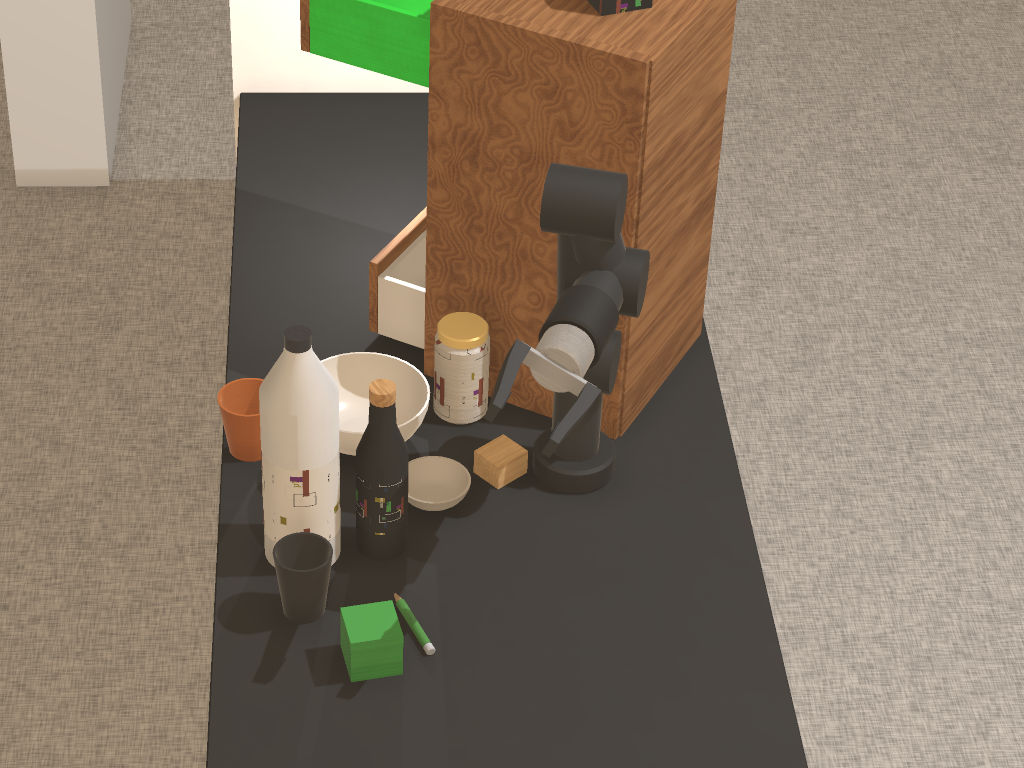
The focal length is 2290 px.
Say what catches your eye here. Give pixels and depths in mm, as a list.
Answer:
- cup (303, 575): 2509 mm

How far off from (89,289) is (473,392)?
1591 mm

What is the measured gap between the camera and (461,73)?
2.66m

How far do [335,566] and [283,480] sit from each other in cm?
14.9

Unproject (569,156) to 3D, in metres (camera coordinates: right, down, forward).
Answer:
(0.067, -0.263, 2.648)

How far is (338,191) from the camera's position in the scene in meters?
3.28

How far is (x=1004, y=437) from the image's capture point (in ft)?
13.05

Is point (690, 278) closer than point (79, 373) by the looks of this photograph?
Yes

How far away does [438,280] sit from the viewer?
9.337 feet

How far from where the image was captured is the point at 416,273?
118.74 inches

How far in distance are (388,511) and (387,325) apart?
1.378 feet

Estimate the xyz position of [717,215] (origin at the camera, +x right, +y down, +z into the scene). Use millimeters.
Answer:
(405, -332, 4511)

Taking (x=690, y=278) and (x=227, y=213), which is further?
(x=227, y=213)

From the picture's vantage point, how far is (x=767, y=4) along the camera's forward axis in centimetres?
522.7

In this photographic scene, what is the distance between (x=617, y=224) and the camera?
249.4cm

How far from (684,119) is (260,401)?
0.61 m

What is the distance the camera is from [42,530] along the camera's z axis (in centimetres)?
369.0

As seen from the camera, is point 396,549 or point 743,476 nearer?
point 396,549
